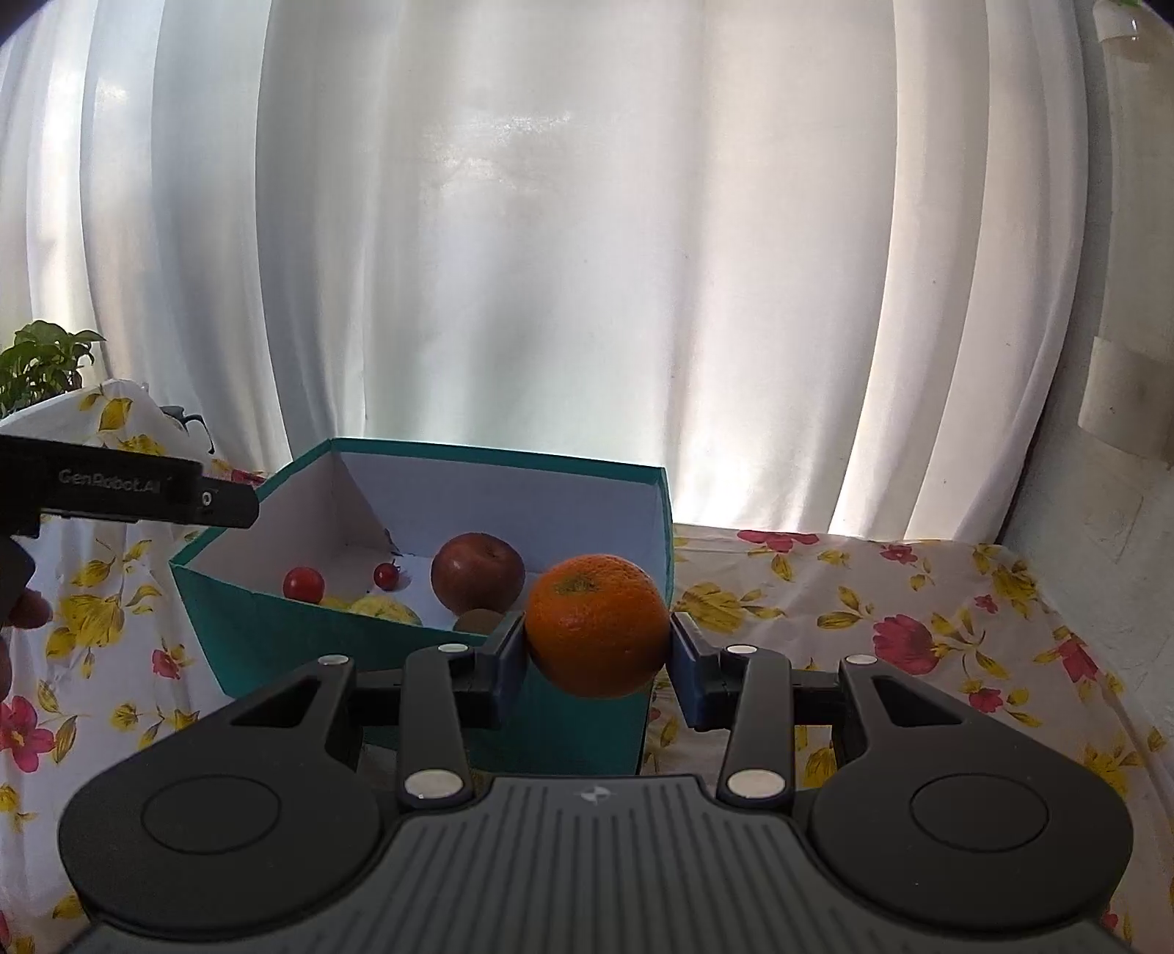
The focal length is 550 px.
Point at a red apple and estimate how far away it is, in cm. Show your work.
Pixel: (478, 571)
Edge pixels: (430, 575), (524, 570)
Span in the image = sqrt((524 - 430)^2 + (575 - 570)^2) = 94 px
Physical span: about 6.9 cm
Distance from the camera = focal length * physical span / span in the image = 550 * 6.9 / 94 = 40.4 cm
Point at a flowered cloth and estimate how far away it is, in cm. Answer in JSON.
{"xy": [963, 617], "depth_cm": 41.3}
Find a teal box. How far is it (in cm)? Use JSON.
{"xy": [352, 505], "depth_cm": 45.2}
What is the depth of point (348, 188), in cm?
41.0
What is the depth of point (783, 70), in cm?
33.4
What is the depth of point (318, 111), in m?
0.367
